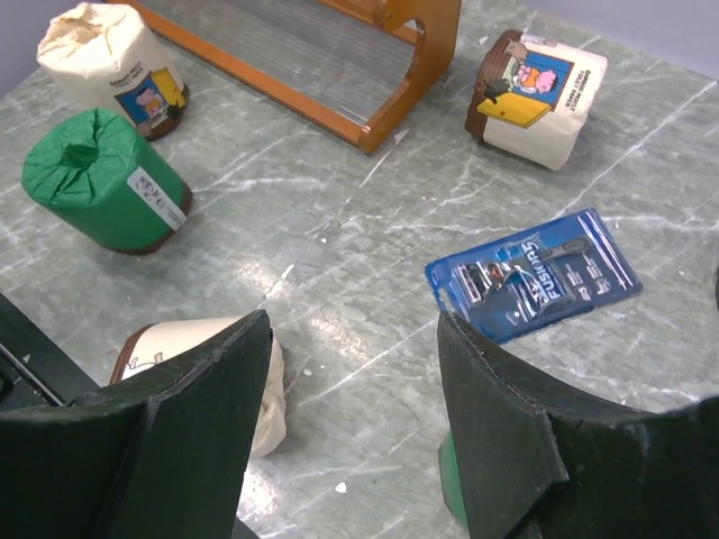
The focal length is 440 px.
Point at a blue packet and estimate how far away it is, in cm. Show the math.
Location: (563, 268)
Endpoints: (446, 309), (619, 250)
Size in pixels = sqrt((619 - 446)**2 + (309 - 250)**2) = 183 px
Actual size ~ 19.2 cm
Distance = focal length * actual size / size in pixels = 440 * 19.2 / 183 = 46.2 cm
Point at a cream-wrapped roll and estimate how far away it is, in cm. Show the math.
Location: (98, 49)
Endpoints: (78, 105), (154, 36)
Size in pixels = sqrt((154 - 78)**2 + (105 - 36)**2) = 103 px
Actual size ~ 11.7 cm
Distance = focal length * actual size / size in pixels = 440 * 11.7 / 103 = 50.0 cm
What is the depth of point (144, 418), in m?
0.07
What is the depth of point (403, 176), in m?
0.51
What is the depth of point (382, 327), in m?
0.44
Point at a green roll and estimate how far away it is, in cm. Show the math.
Location: (91, 171)
Endpoints: (70, 223), (149, 145)
Size in pixels = sqrt((149 - 70)**2 + (223 - 145)**2) = 111 px
Actual size ~ 10.5 cm
Distance = focal length * actual size / size in pixels = 440 * 10.5 / 111 = 41.6 cm
